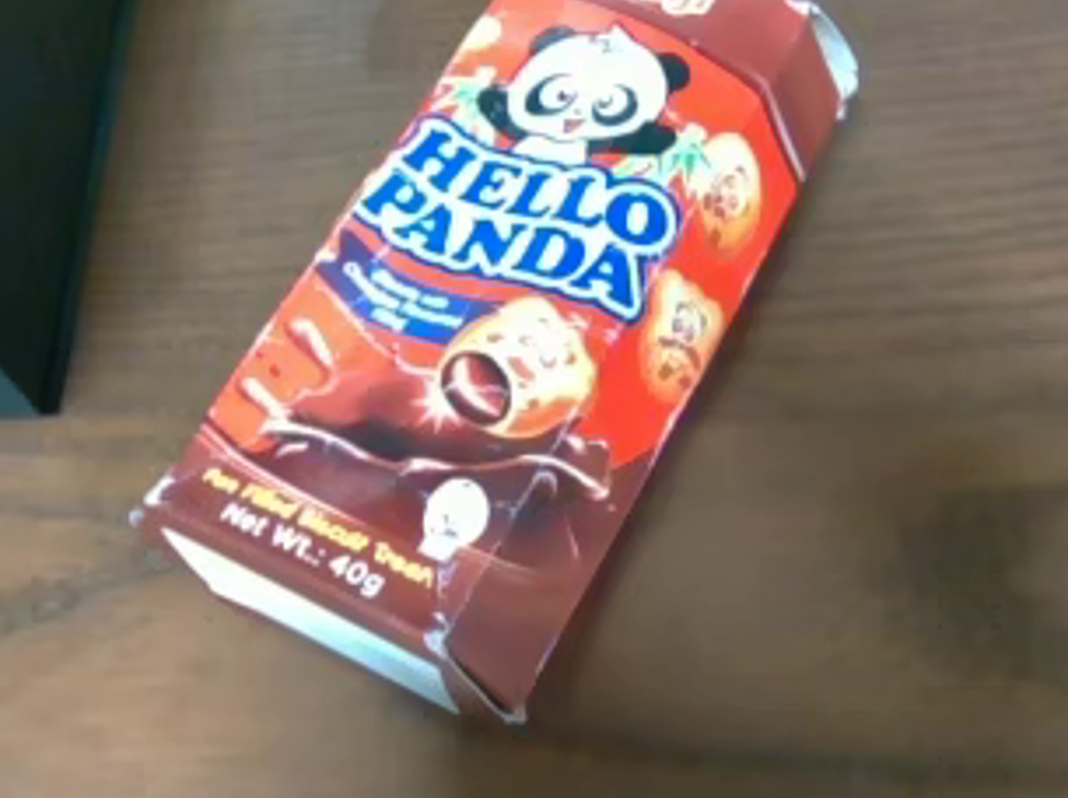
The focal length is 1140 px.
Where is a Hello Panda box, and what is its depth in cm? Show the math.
Pixel: (516, 292)
Opposite edges: (347, 210), (693, 394)
Apparent span = √((693 - 347)² + (394 - 210)²) = 392 px
Physical span ≈ 6.9 cm
Depth = focal length · physical span / apparent span = 1140 · 6.9 / 392 = 20.1 cm
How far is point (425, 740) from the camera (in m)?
0.206
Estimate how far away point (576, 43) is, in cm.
20.9
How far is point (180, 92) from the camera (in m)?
0.268
